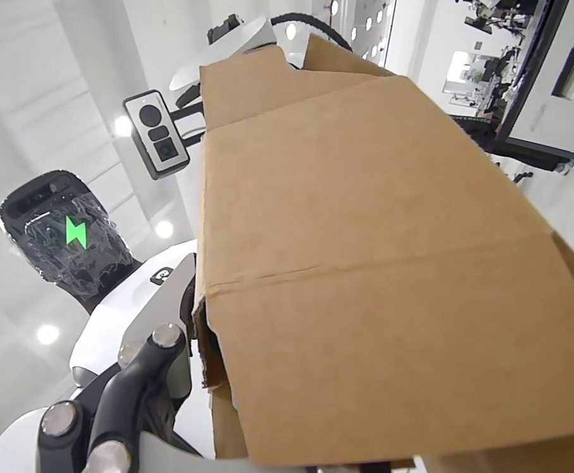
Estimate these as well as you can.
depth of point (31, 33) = 2.42 metres
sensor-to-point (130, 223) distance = 3.94 metres
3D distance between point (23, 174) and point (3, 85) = 0.82 metres
